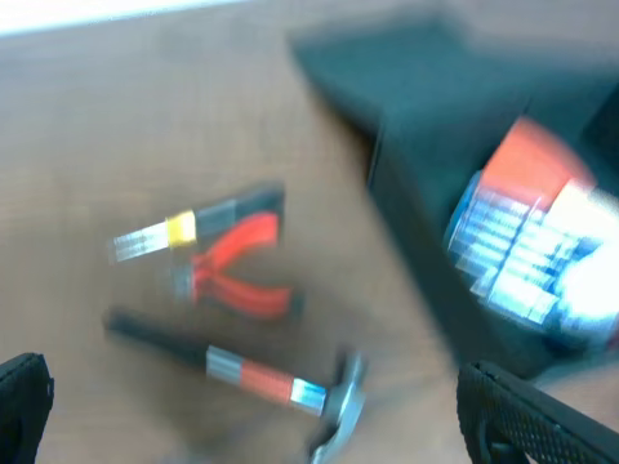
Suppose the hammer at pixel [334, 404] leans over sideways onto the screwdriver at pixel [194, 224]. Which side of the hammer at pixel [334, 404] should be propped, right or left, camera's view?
Left
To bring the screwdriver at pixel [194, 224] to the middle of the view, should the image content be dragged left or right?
Right
